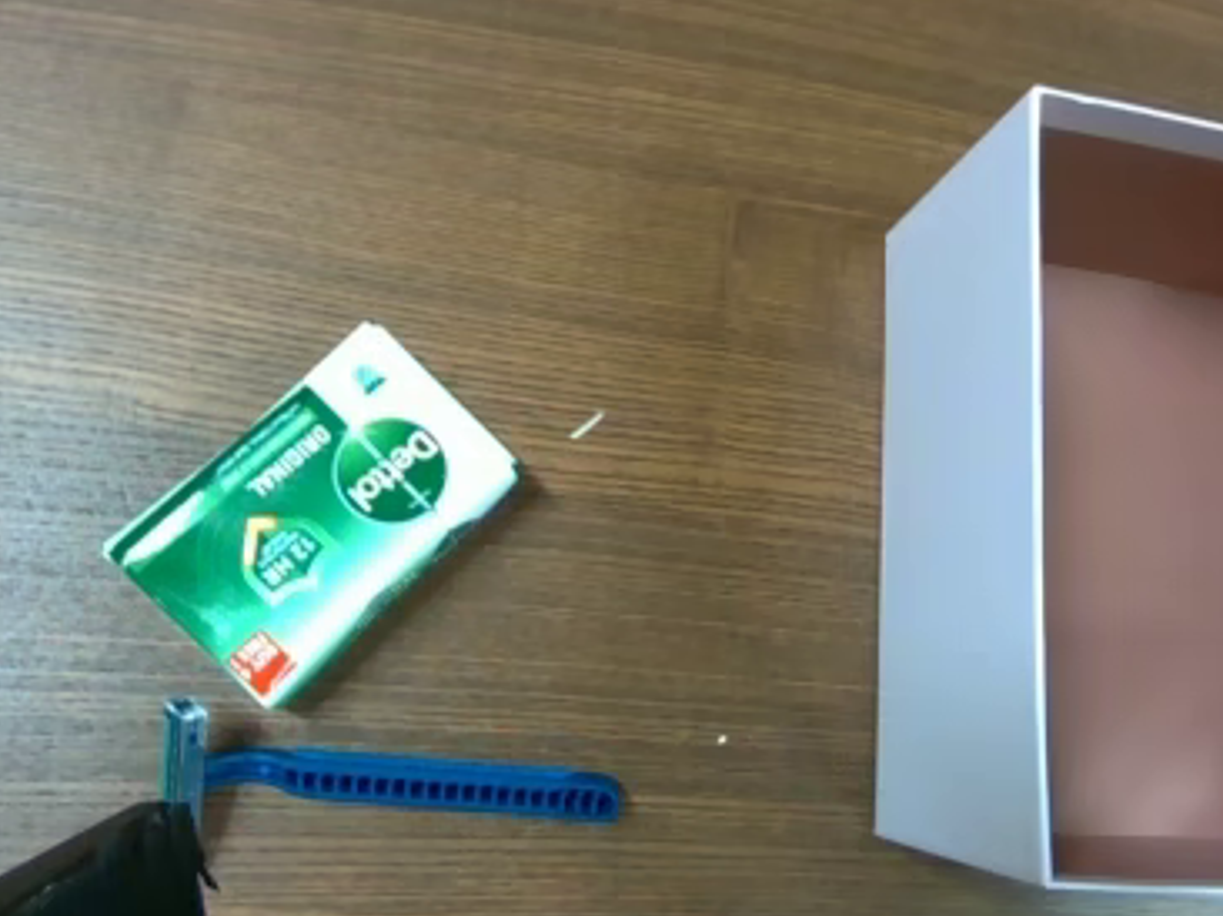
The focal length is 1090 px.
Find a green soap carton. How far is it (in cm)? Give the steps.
Location: (275, 553)
Endpoints: (189, 632), (443, 391)
Apparent size = √((443 - 189)² + (632 - 391)²) = 350 px
True size ≈ 8.4 cm
Distance from the camera = focal length × true size / apparent size = 1090 × 8.4 / 350 = 26.2 cm
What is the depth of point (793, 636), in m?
0.321
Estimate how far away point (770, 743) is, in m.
0.312
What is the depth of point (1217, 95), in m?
0.406
